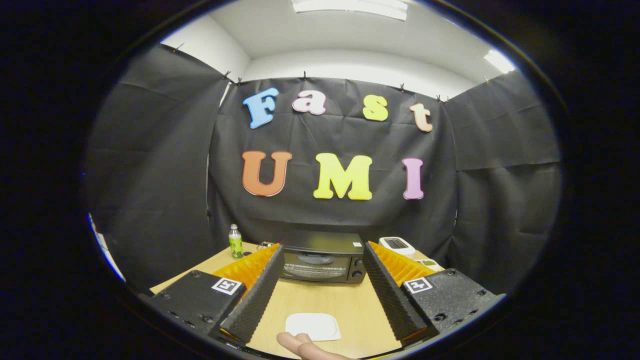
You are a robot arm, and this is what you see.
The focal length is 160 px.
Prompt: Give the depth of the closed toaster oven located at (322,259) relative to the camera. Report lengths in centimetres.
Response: 48.2 centimetres

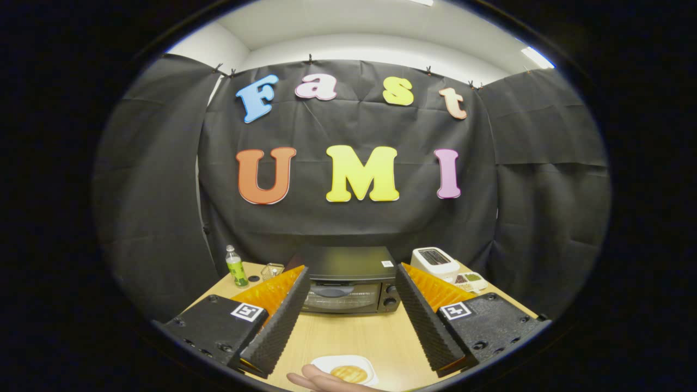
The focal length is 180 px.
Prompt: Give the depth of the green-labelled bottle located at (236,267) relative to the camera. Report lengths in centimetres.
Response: 48.4 centimetres

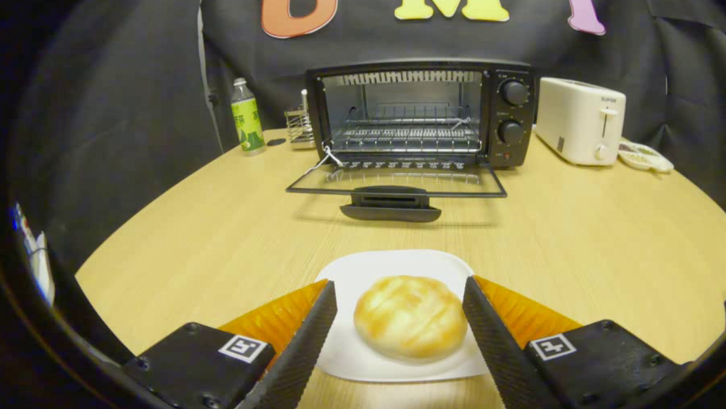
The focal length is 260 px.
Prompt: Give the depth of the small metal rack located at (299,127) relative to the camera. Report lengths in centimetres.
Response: 54.9 centimetres

